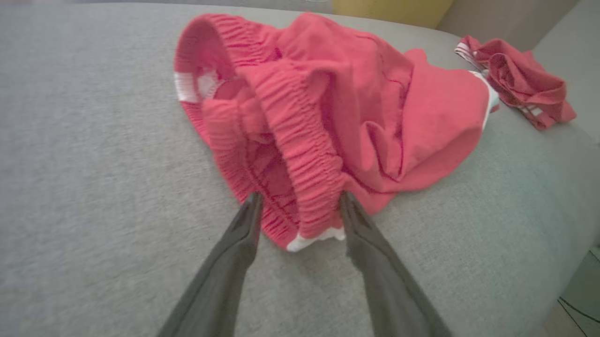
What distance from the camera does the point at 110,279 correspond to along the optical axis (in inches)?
4.04

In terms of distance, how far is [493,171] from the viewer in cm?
23.3

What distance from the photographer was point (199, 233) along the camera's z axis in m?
0.123

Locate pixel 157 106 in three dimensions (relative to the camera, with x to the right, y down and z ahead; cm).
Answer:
(-10.1, -5.2, 16.1)

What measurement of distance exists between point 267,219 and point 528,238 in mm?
251

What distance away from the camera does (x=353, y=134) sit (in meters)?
0.112

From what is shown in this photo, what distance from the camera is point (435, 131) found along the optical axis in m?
0.164

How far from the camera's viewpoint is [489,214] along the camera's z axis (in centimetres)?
20.2

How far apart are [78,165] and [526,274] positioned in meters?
0.343

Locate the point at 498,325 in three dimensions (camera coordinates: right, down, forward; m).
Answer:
(0.145, 0.108, 0.159)

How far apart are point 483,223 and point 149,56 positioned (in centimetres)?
32.2

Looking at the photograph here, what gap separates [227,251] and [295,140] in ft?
0.160

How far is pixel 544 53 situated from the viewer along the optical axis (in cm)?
67.6

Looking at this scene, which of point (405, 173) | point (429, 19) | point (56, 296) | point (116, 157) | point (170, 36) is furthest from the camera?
point (429, 19)

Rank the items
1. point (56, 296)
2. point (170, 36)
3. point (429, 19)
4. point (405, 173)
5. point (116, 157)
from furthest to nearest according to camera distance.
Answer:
point (429, 19), point (170, 36), point (405, 173), point (116, 157), point (56, 296)

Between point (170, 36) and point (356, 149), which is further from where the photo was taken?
point (170, 36)

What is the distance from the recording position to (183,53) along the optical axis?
0.136 metres

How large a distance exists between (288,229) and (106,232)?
93mm

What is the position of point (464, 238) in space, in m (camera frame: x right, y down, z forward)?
(0.132, 0.048, 0.179)

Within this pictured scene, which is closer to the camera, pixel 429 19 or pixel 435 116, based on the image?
pixel 435 116

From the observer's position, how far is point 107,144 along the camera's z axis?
135 mm

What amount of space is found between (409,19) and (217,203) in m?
0.738

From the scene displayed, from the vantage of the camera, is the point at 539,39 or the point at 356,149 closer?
the point at 356,149
